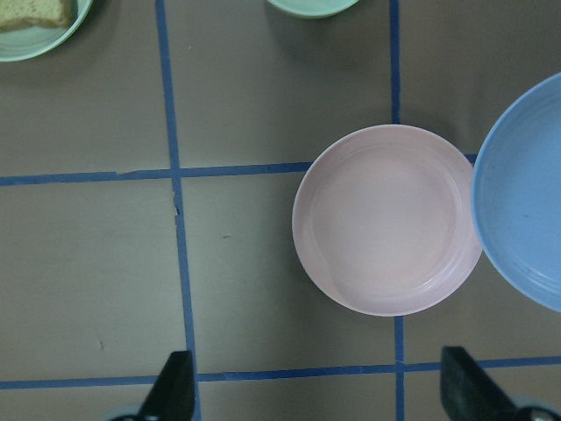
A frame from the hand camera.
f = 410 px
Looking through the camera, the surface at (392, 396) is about 483 millimetres away.
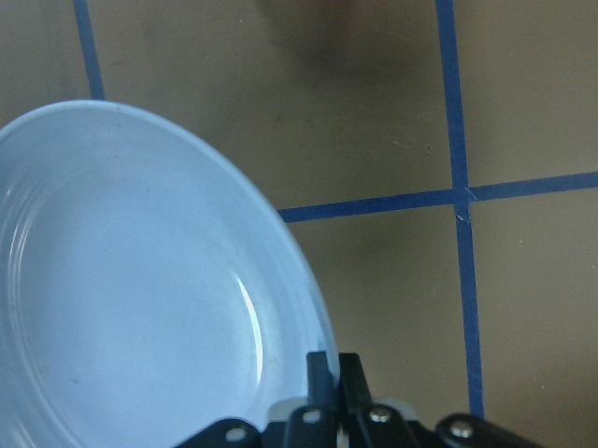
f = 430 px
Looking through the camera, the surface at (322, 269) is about 304 millimetres away.
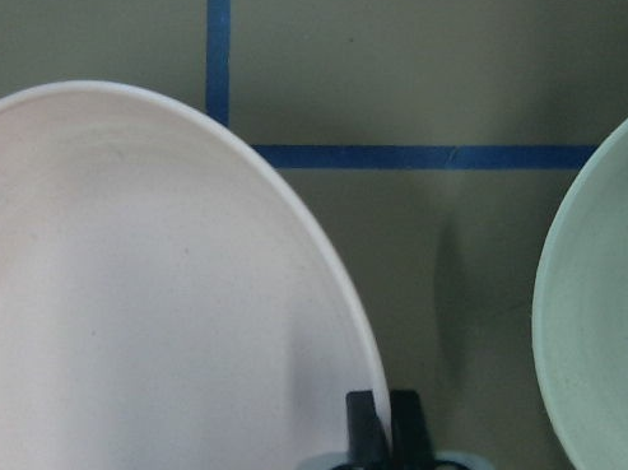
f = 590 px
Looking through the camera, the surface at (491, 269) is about 248 millimetres away.
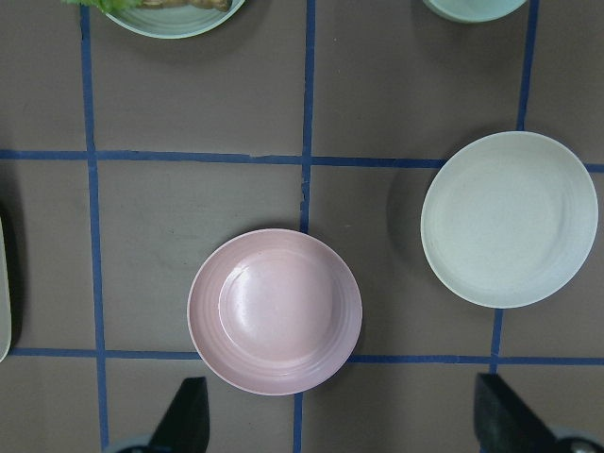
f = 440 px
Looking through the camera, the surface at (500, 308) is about 535 millimetres away.
